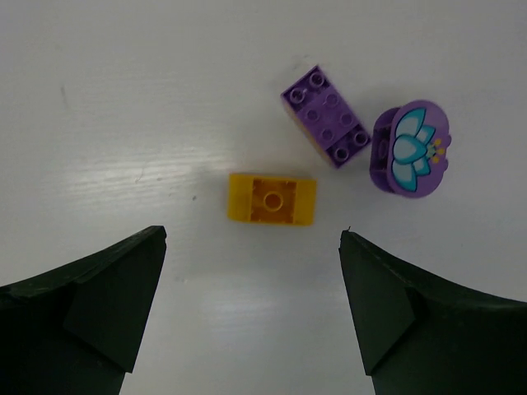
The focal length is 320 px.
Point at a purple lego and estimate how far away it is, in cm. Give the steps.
Pixel: (314, 102)
Edges: (297, 81), (354, 154)
Size in pixels = √((354 − 297)² + (154 − 81)²) = 93 px
True size ≈ 6.1 cm
Depth = focal length × true size / size in pixels = 320 × 6.1 / 93 = 21.0 cm
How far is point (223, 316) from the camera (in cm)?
24.6
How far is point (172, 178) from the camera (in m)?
0.231
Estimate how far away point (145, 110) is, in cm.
22.4
